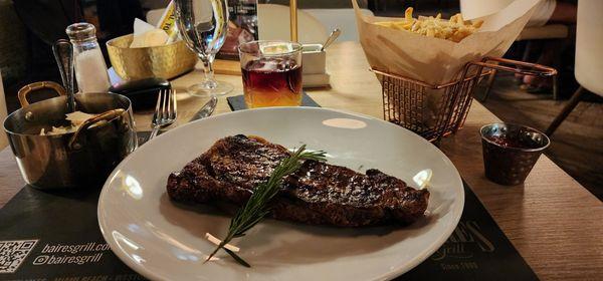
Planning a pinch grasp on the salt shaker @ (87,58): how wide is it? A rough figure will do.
~4 cm
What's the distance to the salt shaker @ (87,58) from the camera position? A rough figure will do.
~71 cm
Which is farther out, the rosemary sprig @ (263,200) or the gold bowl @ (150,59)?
The gold bowl
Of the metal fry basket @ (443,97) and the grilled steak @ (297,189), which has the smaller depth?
The grilled steak
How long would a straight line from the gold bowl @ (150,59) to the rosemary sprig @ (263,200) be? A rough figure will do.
~41 cm
